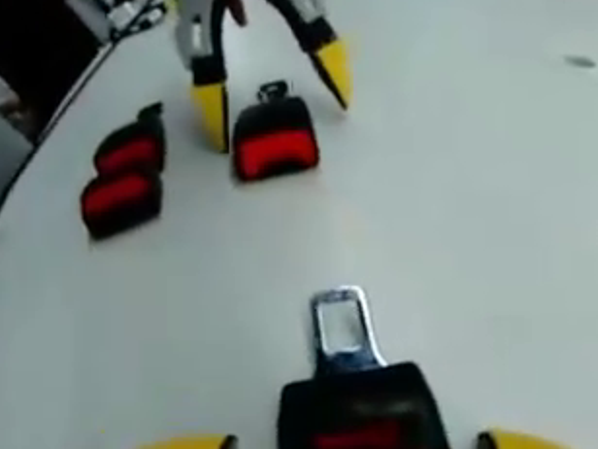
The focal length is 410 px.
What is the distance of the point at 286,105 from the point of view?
0.875 feet

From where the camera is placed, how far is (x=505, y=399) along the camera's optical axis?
0.124 meters

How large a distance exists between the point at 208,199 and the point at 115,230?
0.062 metres

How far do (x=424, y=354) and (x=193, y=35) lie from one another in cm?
25.1

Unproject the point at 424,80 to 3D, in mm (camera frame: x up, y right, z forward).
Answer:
(130, 109, 339)

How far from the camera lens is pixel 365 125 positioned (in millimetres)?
289

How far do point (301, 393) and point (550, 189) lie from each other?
0.608 ft

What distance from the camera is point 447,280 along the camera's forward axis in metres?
0.170

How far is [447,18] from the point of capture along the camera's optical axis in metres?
0.513

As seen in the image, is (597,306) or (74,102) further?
(74,102)

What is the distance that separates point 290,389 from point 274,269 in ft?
0.284

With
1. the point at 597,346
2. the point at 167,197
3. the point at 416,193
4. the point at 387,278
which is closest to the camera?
the point at 597,346

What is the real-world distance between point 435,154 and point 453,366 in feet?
0.485

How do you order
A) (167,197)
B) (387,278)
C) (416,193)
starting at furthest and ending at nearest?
1. (167,197)
2. (416,193)
3. (387,278)

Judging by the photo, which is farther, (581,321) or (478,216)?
(478,216)

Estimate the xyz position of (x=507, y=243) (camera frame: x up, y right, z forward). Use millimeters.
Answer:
(-8, 100, 179)

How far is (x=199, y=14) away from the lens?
0.262 meters

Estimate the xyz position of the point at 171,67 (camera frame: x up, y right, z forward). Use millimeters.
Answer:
(221, -180, 527)

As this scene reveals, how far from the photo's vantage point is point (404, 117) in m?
0.289

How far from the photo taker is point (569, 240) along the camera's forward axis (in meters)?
0.173

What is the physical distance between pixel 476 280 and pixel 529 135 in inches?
5.76

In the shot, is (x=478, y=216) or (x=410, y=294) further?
(x=478, y=216)

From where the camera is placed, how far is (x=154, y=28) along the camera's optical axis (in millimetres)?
880
